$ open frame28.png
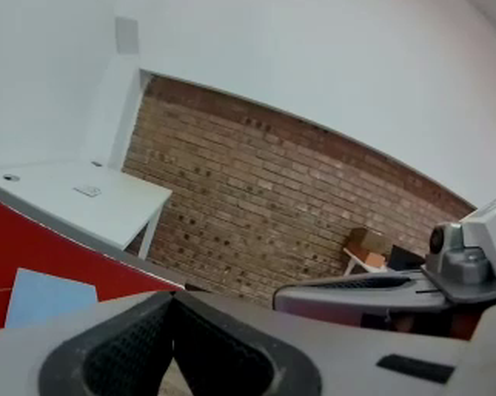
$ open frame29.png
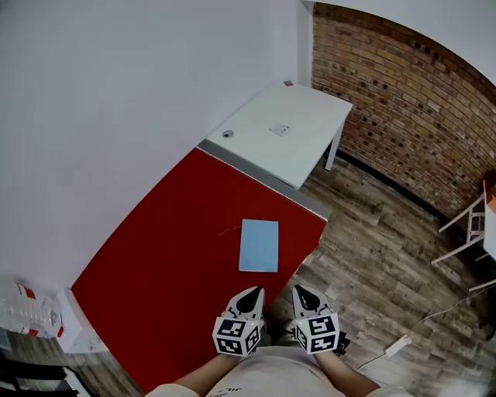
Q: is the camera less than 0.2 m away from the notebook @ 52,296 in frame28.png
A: no
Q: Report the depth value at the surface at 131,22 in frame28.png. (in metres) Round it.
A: 0.97
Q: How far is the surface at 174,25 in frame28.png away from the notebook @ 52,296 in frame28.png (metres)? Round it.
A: 1.55
